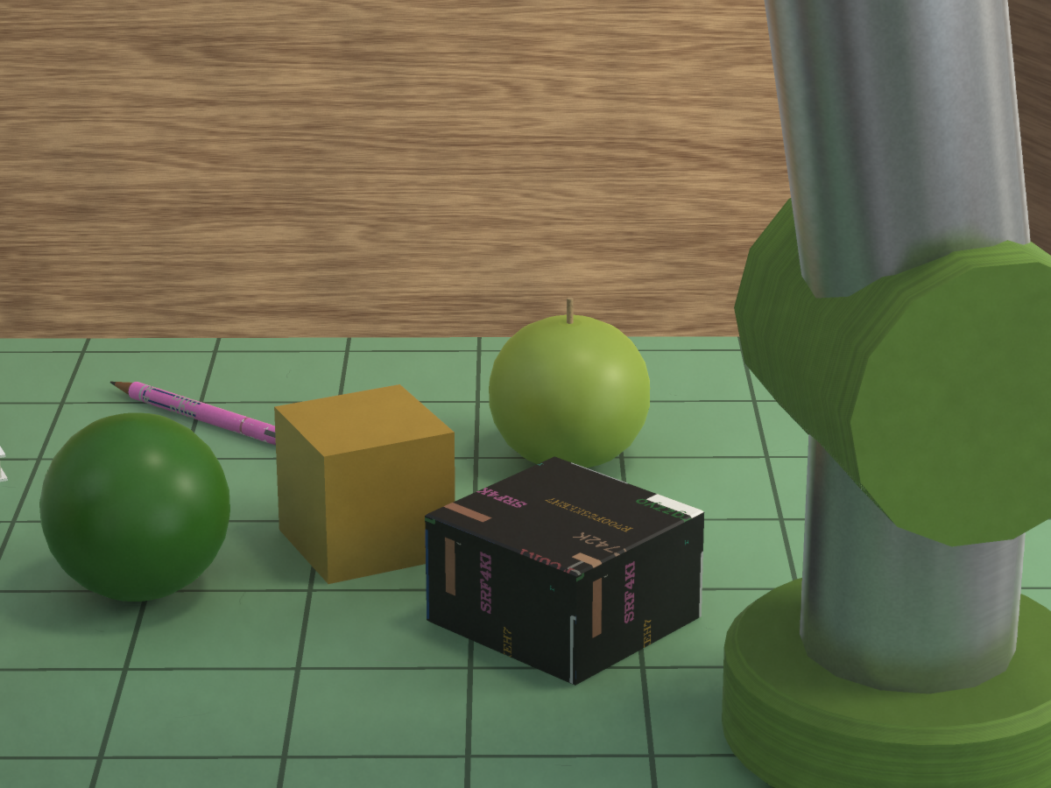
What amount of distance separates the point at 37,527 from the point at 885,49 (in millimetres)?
418

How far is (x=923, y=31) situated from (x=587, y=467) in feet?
1.135

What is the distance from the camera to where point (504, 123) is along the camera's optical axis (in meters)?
1.433

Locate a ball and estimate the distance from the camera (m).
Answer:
(135, 507), 0.883 m

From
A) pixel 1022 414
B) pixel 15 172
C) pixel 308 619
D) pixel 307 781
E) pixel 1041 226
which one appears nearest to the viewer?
pixel 1022 414

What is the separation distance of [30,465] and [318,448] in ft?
0.544

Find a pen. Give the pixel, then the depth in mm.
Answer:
[199,411], 1068 mm

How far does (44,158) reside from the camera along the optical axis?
143.9 cm

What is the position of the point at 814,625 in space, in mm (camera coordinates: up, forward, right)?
(-72, 803, 90)

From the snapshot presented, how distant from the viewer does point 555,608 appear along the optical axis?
85.9 cm

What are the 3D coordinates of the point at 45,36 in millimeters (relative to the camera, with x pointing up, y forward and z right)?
(195, 1413, -262)

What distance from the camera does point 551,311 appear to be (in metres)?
1.476

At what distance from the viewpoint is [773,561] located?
37.43 inches

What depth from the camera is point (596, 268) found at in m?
1.466

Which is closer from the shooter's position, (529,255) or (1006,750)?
(1006,750)

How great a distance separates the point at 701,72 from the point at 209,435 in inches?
18.53

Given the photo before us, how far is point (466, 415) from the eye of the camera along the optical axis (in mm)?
1078

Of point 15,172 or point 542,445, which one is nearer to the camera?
point 542,445

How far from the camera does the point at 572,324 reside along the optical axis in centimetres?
101.1
